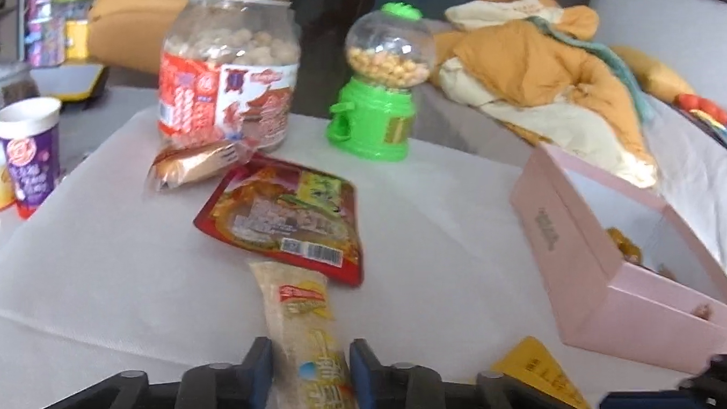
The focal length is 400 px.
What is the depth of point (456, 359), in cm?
19.0
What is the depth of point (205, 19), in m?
0.27
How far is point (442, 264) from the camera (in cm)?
25.3
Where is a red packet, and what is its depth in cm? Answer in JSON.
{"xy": [290, 213], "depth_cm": 24.1}
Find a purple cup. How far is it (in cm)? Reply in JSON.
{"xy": [27, 125], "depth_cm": 32.6}
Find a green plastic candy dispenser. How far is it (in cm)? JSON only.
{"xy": [388, 45], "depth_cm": 32.1}
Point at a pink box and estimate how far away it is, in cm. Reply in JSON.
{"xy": [615, 307], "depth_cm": 18.8}
